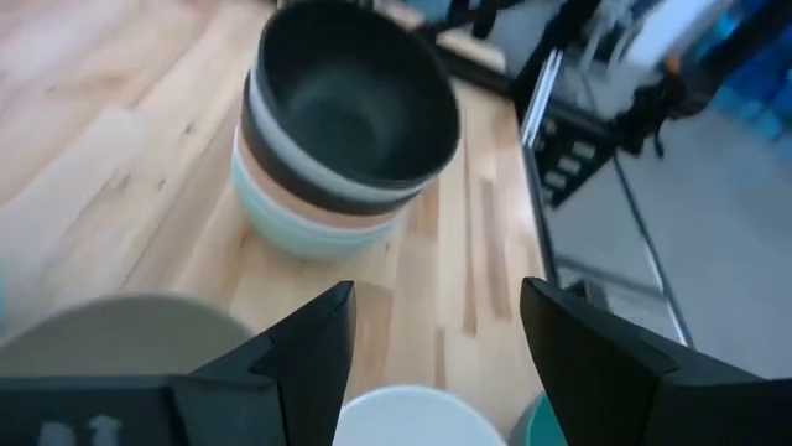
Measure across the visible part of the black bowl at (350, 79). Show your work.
Real span ~ 15.0 cm
Opposite edges: (263, 32), (452, 154)
Span in the image = sqrt((452 - 263)**2 + (154 - 32)**2) = 225 px
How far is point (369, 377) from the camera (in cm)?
32.4
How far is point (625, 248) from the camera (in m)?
1.94
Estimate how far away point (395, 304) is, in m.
0.38
